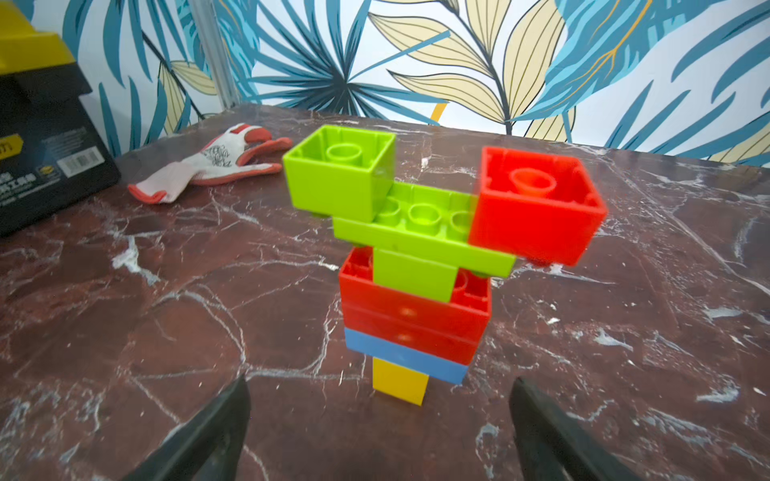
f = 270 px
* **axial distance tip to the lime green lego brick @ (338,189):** 25 millimetres
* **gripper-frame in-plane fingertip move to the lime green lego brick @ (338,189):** left 15 millimetres, up 60 millimetres
